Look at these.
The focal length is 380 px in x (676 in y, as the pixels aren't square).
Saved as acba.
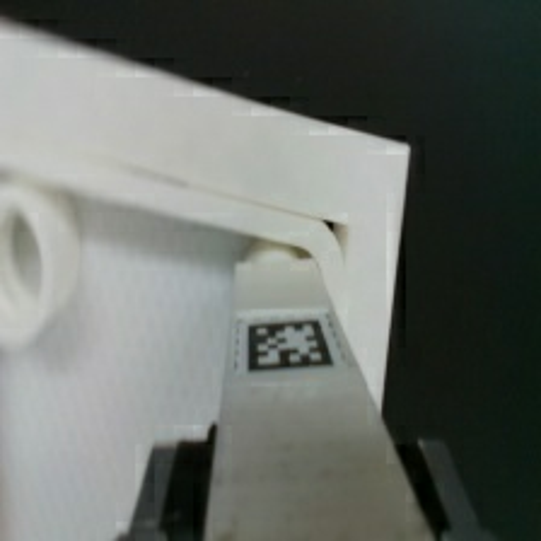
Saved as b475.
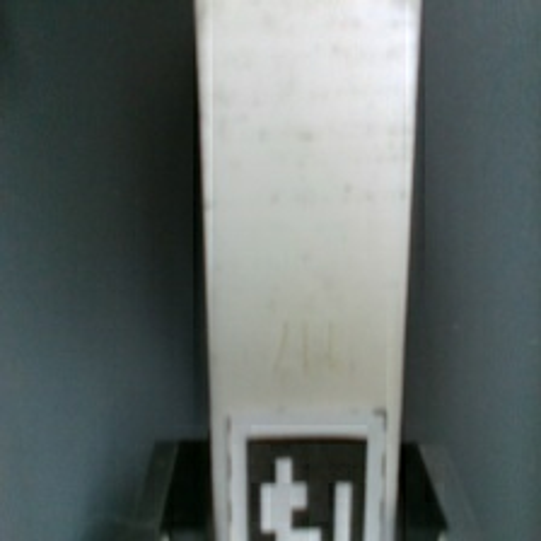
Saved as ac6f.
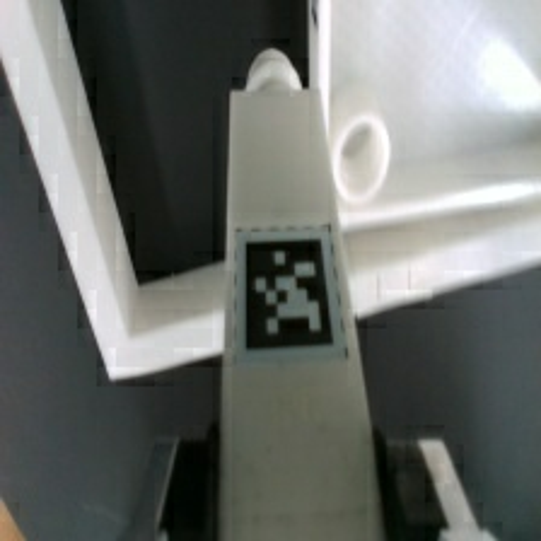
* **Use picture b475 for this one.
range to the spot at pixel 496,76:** 3.3 inches
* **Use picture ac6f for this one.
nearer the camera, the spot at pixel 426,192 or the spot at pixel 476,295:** the spot at pixel 426,192
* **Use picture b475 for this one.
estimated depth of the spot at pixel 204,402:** 3.8 inches
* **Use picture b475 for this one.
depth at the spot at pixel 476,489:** 4.0 inches
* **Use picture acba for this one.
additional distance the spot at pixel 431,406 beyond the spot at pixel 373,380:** 1.3 inches
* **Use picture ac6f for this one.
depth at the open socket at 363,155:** 9.4 inches
